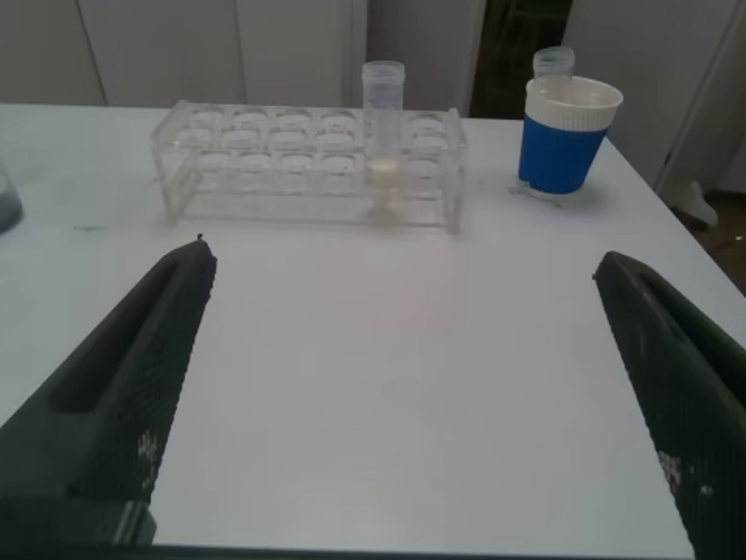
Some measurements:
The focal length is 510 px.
The breadth of the blue paper cup at 564,129 is about 0.06 meters.
The span of the blue paper cup at 564,129 along its longest direction is 0.10 meters.
The photo places the blue paper cup at 564,129 at a depth of 0.41 meters.
